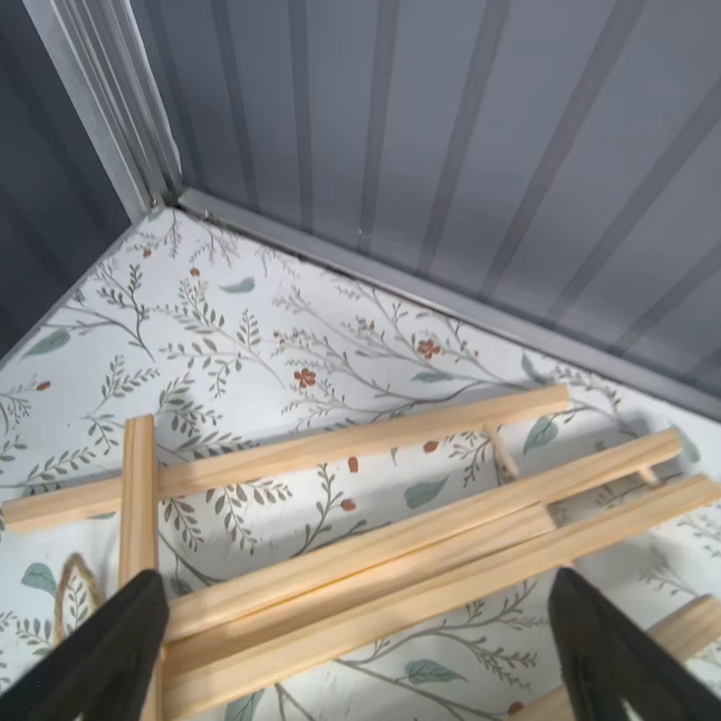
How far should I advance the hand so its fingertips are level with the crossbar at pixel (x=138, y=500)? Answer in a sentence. The along-axis distance from the fingertips to the crossbar at pixel (x=138, y=500) works out to 8.7 centimetres.
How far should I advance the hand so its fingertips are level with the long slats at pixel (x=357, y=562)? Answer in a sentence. The along-axis distance from the fingertips to the long slats at pixel (x=357, y=562) works out to 8.0 centimetres.
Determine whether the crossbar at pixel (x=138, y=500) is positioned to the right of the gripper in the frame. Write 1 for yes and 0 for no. 0
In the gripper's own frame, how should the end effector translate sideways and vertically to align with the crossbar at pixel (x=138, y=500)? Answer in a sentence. Aligning the claw with the crossbar at pixel (x=138, y=500) in the gripper's frame takes 10.7 centimetres to the left and 6.0 centimetres down.
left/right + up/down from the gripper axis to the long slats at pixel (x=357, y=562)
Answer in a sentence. The sideways and vertical offset from the gripper's axis to the long slats at pixel (x=357, y=562) is 0.1 centimetres to the right and 9.4 centimetres down.
